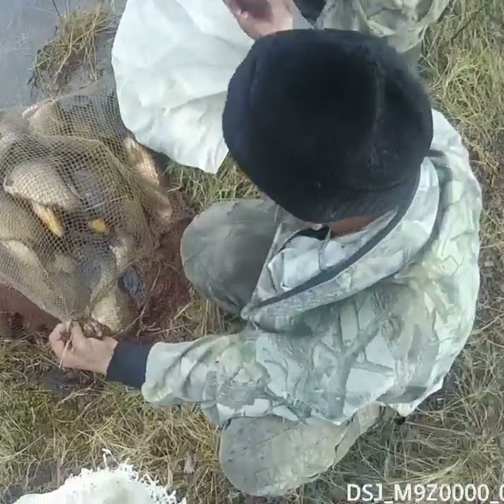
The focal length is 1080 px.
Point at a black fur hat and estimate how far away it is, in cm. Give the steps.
Position in the image: (328, 123)
Edge pixels: (234, 76), (420, 169)
Size in the image = sqrt((420 - 234)^2 + (169 - 76)^2) = 208 px
Physical size: about 26.5 cm
Depth = focal length * physical size / size in the image = 1080 * 26.5 / 208 = 137.6 cm
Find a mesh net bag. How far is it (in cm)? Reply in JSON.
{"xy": [37, 216], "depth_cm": 215.4}
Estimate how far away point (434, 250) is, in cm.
155.4
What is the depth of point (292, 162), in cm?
139.4
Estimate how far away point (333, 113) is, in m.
1.351
